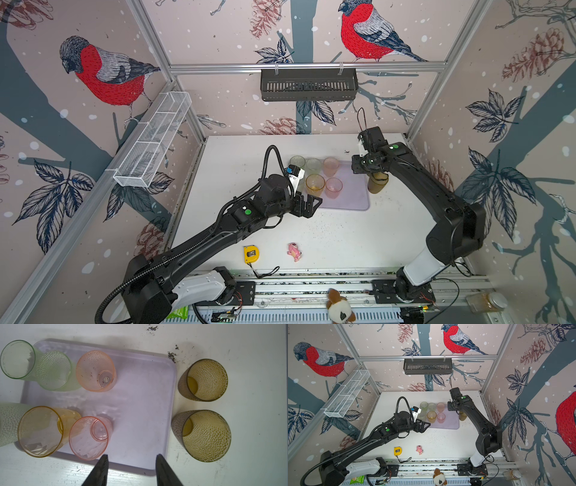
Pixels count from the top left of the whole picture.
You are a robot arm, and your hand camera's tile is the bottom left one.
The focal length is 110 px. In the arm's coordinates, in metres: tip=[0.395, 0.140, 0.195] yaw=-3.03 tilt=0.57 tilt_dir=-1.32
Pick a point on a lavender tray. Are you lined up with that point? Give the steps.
Lavender tray: pixel (137, 402)
Spot straight below the gripper: (137, 426)
Gap right in the picture ~ 0.000 m
Gap up in the picture ~ 0.053 m
Picture right, in the arm's axes = (cos(yaw), sin(yaw)) = (cos(-3.03), sin(-3.03)) = (-0.994, -0.111)
Picture up, in the arm's axes = (-sin(yaw), cos(yaw)) = (0.111, -0.994)
Move = gap right * picture right + gap up * picture up = 0.000 * (-0.994, -0.111) + 0.053 * (0.111, -0.994) = (0.006, -0.053) m
New position = tip + move = (0.395, 0.140) + (0.006, -0.053) = (0.401, 0.087) m
Length of the move = sqrt(0.006**2 + (-0.053)**2) = 0.053 m
Lined up (within 0.02 m)? 0.053 >= 0.02, so no
